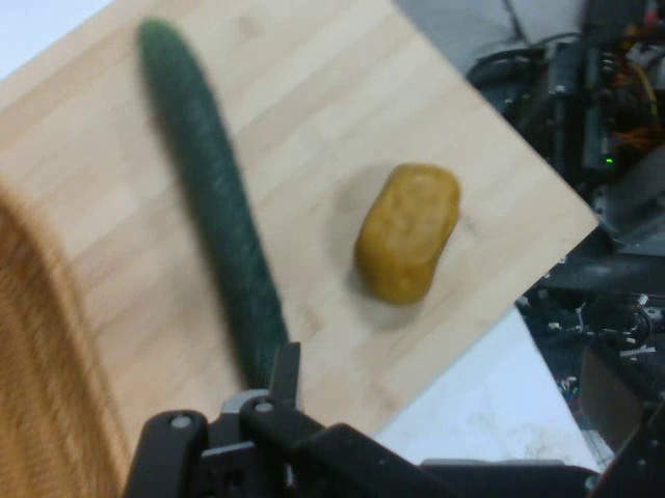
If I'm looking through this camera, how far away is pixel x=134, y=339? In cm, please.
40.6 cm
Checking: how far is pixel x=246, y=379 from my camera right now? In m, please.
0.395 m
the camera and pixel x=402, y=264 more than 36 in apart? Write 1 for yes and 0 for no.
0
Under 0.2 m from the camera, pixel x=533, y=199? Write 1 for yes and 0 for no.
0
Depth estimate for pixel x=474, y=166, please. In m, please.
0.440 m
